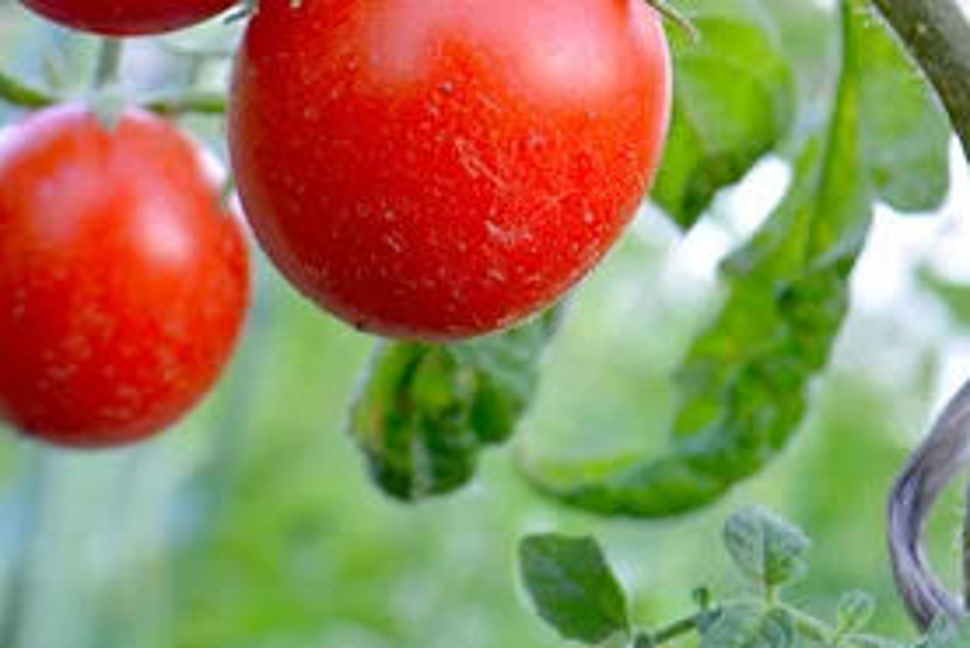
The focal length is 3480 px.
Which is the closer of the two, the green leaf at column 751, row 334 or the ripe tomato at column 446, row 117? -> ripe tomato
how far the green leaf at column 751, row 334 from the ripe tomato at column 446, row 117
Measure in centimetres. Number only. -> 9.9
